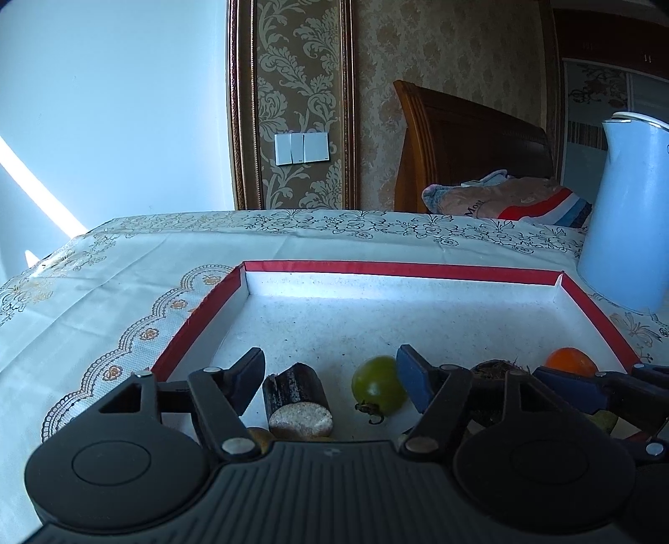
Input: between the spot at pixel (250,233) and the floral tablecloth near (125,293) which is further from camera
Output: spot at pixel (250,233)
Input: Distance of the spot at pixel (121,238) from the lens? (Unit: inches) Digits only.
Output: 18.2
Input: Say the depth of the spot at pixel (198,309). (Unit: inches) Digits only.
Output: 8.3
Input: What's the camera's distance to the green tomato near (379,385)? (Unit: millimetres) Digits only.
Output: 151
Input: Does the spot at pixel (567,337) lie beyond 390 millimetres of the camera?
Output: no
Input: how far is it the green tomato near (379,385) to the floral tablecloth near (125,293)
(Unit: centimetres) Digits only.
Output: 29.8
